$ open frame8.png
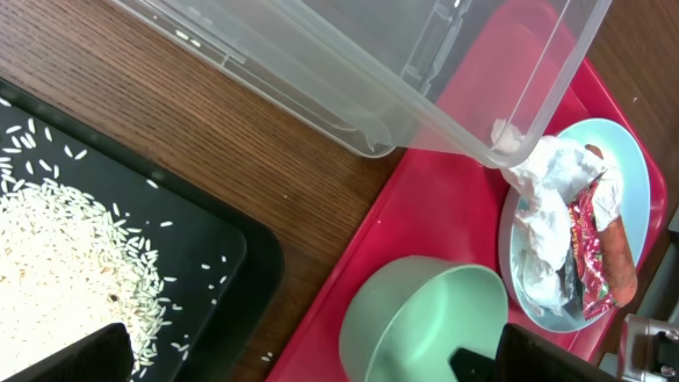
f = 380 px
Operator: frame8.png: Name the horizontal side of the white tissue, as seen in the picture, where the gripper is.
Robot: left
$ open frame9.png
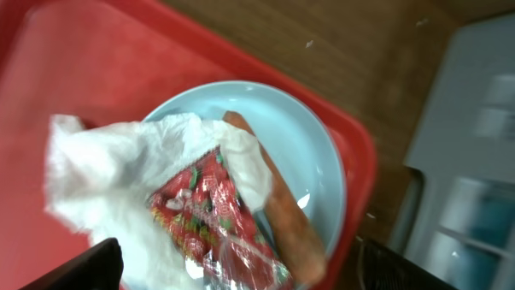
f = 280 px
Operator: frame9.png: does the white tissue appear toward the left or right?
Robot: left
